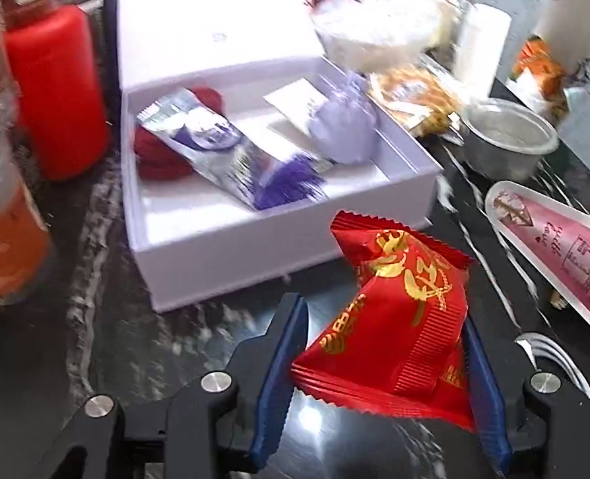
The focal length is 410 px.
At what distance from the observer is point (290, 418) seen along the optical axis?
0.710ft

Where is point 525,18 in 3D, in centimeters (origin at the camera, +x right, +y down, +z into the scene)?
(40.4, -40.2, 56.6)

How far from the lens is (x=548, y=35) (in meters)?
1.738

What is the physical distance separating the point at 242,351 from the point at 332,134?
0.865 ft

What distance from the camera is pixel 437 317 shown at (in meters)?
0.094

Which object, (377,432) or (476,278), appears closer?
(377,432)

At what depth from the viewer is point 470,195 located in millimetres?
343

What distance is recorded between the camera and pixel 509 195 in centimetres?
18.3

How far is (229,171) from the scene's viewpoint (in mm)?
320

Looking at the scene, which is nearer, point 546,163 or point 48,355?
point 48,355

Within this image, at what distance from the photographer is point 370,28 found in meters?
0.392

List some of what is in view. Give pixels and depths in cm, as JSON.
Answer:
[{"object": "purple pouch", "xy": [346, 130], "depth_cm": 32.7}, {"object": "red packet", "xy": [398, 328], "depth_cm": 9.4}, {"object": "open white box", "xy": [280, 242], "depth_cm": 26.7}, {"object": "silver packet", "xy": [220, 150], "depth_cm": 31.5}, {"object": "counter", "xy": [49, 348], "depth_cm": 24.1}]

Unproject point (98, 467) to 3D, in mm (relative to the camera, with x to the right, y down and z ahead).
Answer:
(-38, 41, 59)

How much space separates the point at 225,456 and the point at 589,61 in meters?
2.247

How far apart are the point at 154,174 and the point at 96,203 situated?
6.3cm

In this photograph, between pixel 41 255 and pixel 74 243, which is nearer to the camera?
pixel 41 255

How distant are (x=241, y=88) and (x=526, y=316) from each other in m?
0.347

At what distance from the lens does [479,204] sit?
335mm
